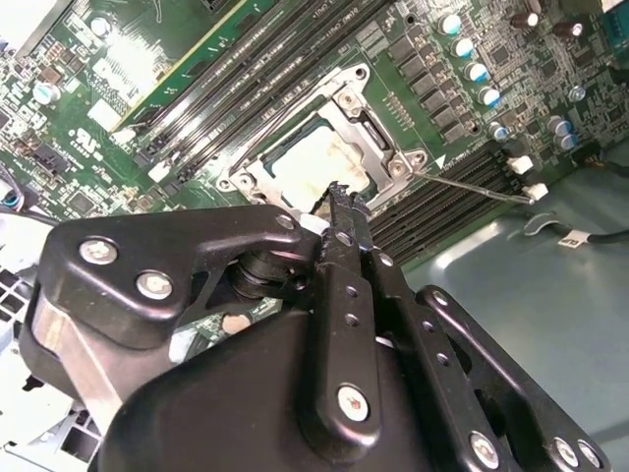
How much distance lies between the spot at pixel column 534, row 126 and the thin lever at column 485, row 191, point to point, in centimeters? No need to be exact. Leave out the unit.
4
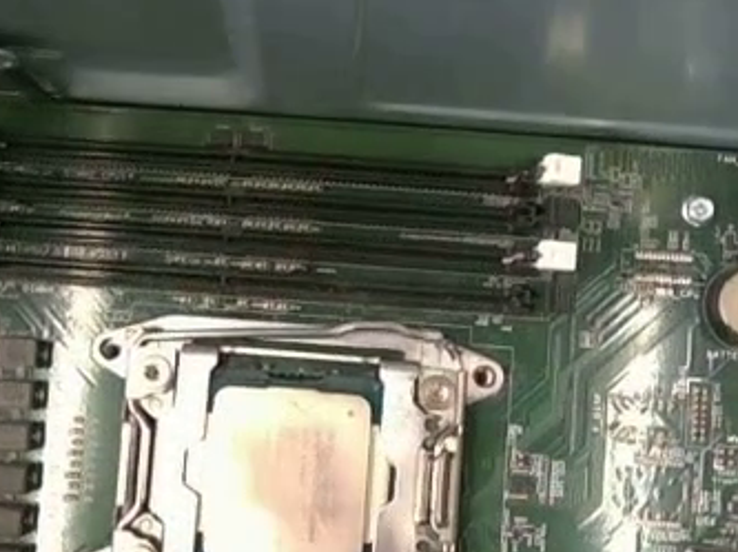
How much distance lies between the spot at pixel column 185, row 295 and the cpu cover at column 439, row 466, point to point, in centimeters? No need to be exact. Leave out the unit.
8
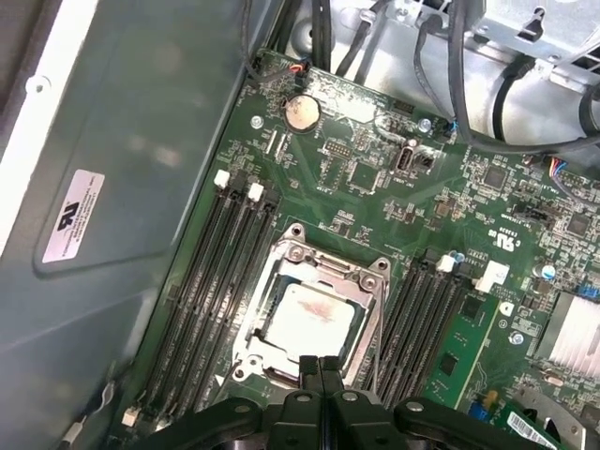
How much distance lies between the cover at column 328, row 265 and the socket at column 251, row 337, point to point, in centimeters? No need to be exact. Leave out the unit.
6
